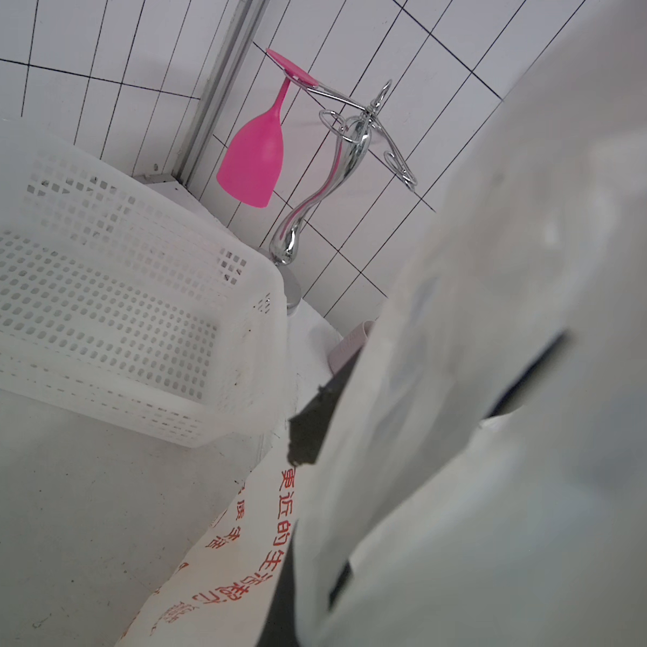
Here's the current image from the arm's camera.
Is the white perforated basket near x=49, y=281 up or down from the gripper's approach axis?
It's down in the gripper's frame.
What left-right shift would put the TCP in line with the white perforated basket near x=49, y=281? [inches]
Looks like 10.8 in to the left.
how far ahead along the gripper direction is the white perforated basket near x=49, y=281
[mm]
306 mm or so.
